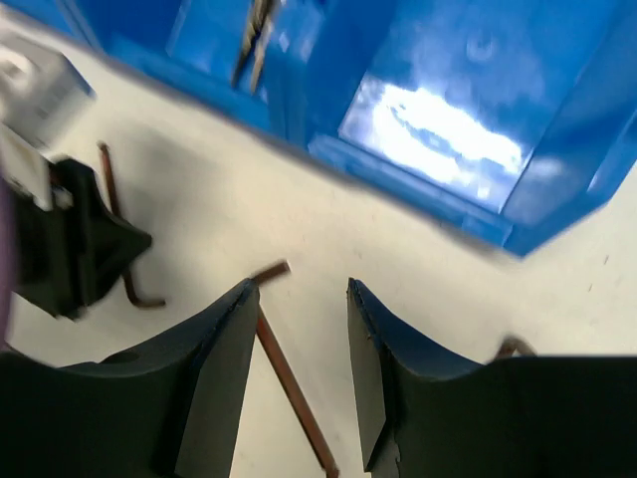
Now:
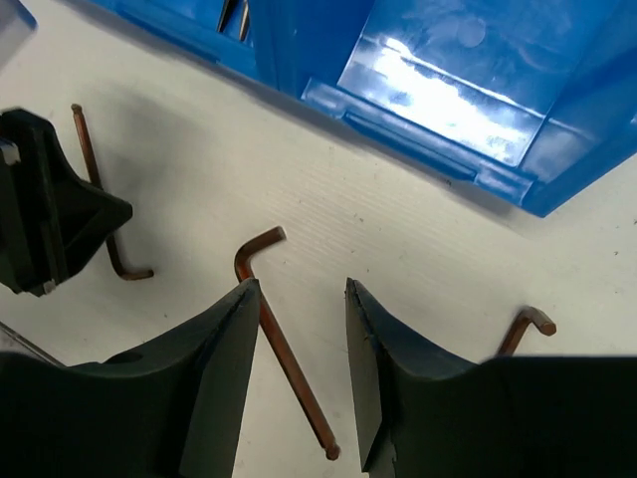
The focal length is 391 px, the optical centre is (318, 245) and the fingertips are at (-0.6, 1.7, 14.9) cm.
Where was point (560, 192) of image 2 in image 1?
[539, 235]
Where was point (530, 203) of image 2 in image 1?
[512, 244]
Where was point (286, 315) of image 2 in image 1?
[289, 340]
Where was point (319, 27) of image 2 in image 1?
[324, 87]
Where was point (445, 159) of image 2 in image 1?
[435, 204]
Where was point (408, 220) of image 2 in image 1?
[402, 257]
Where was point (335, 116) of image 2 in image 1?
[338, 166]
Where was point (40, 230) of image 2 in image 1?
[77, 262]
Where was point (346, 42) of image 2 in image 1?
[346, 94]
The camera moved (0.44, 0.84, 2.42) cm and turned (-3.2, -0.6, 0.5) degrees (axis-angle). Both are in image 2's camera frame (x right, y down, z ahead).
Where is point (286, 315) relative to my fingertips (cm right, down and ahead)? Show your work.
Same point in image 1: (289, 340)
Lens distortion: small
With the camera's turn undone = (289, 340) rotated by (3.2, 0.6, -0.5) degrees = (294, 317)
Shift in x = 294 - 286 = 8 px, too small to triangulate
Depth: about 29.1 cm
Right of the camera = (x - centre x) * depth / focal length = (286 - 318) * 29.1 / 391 = -2.4 cm
Down from the camera = (y - centre y) * depth / focal length = (315 - 245) * 29.1 / 391 = 5.2 cm
From the fingertips = (right, down, depth) - fingertips = (-2.4, 5.2, 29.1) - (-0.6, 1.7, 14.9) = (-1.8, 3.5, 14.2) cm
Between the fingers? no
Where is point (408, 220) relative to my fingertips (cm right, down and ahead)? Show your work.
Same point in image 1: (402, 257)
Lens distortion: small
With the camera's turn undone = (402, 257) rotated by (3.2, 0.6, -0.5) degrees = (406, 234)
Shift in y = 234 - 220 = 14 px
Pixels from centre = 234 - 245 = -11 px
Depth = (focal length * move down - pixels from centre * move ahead) / shift = (391 * 0.84 - (-11) * 2.42) / 14 = (328.44 - (-26.62)) / 14 = 355.06 / 14 = 25.4 cm
Right of the camera = (x - centre x) * depth / focal length = (408 - 318) * 25.4 / 391 = 5.8 cm
Down from the camera = (y - centre y) * depth / focal length = (220 - 245) * 25.4 / 391 = -1.6 cm
From the fingertips = (right, down, depth) - fingertips = (5.8, -1.6, 25.4) - (-0.6, 1.7, 14.9) = (6.4, -3.3, 10.5) cm
Between the fingers? no
